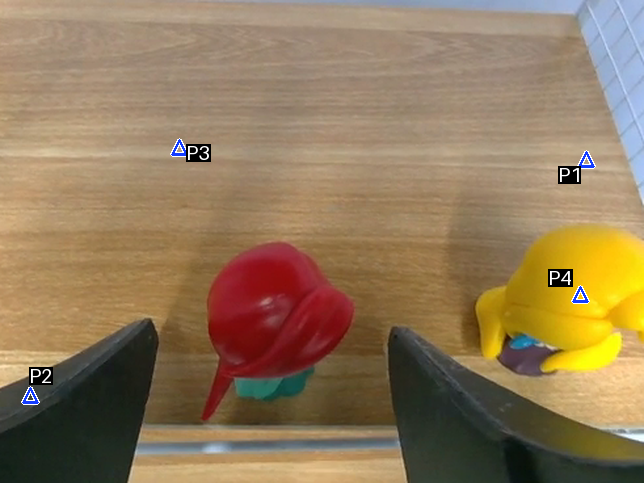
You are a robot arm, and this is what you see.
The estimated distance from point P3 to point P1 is 16.1 cm.
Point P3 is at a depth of 19.6 cm.
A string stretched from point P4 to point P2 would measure 12.1 cm.
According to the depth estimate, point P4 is 12.6 cm from the camera.
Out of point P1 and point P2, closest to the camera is point P2.
